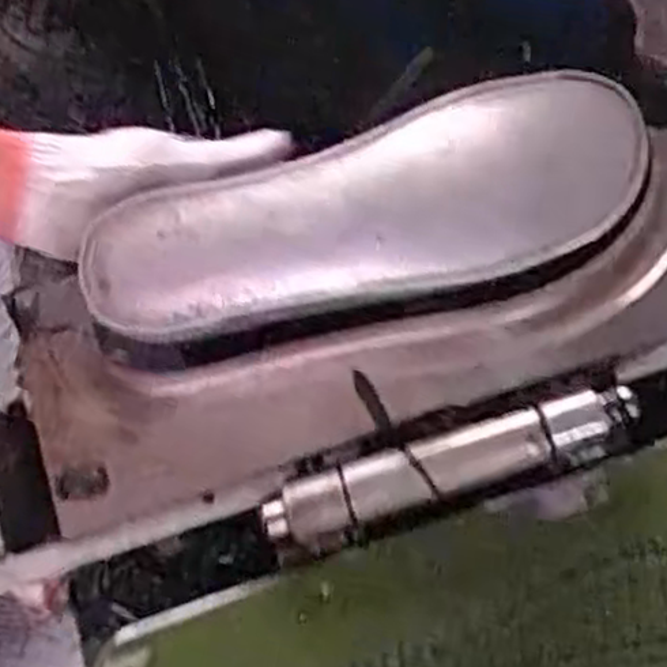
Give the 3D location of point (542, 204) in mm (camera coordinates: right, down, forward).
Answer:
(90, -56, 440)

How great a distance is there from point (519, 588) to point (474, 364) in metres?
0.099

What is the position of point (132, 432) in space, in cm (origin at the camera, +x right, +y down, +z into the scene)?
(-8.4, 4.1, 43.6)

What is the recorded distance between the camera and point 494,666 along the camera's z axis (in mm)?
441

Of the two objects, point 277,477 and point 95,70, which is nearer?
point 277,477

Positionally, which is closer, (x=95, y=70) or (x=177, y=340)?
(x=177, y=340)

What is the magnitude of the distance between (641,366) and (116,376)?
224mm

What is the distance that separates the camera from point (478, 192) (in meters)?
0.442

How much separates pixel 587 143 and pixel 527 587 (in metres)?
0.194

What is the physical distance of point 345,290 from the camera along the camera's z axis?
44.5cm

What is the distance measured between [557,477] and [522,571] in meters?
0.043

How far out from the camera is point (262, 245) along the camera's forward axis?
0.451m

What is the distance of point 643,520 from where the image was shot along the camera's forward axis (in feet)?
1.441

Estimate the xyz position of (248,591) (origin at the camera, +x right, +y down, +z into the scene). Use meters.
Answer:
(-0.034, 0.105, 0.428)

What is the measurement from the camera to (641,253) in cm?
44.3

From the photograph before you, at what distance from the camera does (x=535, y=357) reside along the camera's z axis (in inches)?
16.87

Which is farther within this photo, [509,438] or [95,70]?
[95,70]

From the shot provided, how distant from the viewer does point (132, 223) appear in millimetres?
455

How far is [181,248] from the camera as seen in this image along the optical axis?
45.2 cm

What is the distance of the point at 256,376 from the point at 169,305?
48 mm

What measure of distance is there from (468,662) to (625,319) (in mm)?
159
